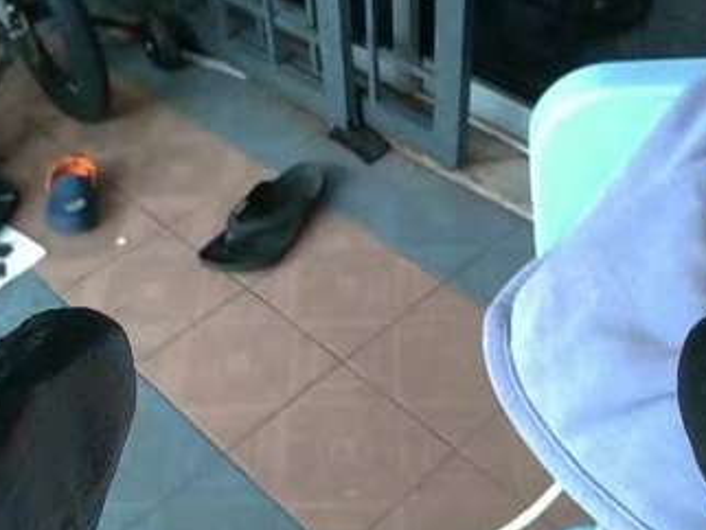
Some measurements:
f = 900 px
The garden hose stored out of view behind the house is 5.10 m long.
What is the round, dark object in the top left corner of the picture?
It is a wheel with a black tire.

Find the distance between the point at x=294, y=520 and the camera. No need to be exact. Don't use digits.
Eighty-nine centimetres.

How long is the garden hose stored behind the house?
The garden hose is 5.10 m long.

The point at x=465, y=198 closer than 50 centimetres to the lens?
No.

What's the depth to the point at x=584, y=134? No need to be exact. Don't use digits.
Thirty-five centimetres.

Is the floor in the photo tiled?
Yes, it is tiled.

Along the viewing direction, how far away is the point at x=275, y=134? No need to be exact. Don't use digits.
One hundred thirty centimetres.

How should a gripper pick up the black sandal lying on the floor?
Grip it gently by its strap.

